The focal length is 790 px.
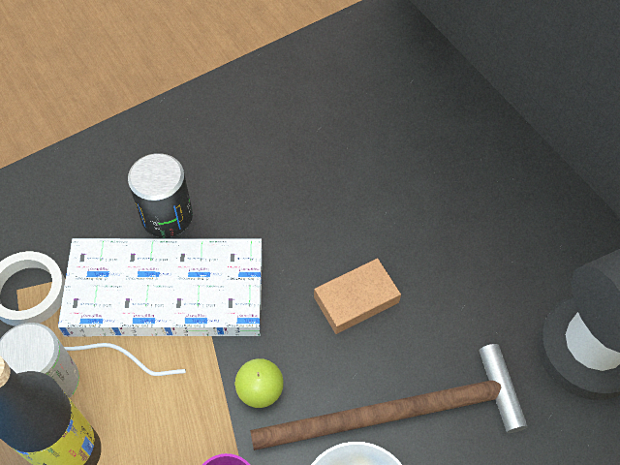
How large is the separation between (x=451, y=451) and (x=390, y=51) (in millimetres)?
657

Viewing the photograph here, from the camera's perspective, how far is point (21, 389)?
75.2 centimetres

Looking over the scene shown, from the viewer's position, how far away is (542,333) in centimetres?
102.8

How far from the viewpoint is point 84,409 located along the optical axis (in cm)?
99.5

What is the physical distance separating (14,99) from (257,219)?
1.175m

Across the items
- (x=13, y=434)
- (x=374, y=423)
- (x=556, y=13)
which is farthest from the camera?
(x=556, y=13)

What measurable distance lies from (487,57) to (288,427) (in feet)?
2.170

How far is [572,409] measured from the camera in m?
1.006

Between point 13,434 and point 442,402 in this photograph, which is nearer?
point 13,434

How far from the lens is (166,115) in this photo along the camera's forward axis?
1.226m

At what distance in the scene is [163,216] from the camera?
3.490 ft

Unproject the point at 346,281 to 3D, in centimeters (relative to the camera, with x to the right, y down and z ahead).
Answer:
(4.9, 6.6, 105.8)

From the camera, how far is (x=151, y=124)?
3.994 ft

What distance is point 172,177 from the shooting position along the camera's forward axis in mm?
1038

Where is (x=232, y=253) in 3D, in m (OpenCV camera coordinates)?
(-0.105, 0.028, 1.072)

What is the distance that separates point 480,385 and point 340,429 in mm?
186

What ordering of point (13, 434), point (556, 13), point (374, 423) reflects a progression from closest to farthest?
point (13, 434)
point (374, 423)
point (556, 13)

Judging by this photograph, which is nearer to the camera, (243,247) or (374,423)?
(374,423)

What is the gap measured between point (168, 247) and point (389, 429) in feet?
1.251

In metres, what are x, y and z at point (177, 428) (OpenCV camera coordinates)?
(-0.165, 0.245, 0.985)

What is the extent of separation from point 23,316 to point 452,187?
0.629 meters

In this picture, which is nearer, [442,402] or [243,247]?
[442,402]

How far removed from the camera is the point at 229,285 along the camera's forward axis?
41.26 inches
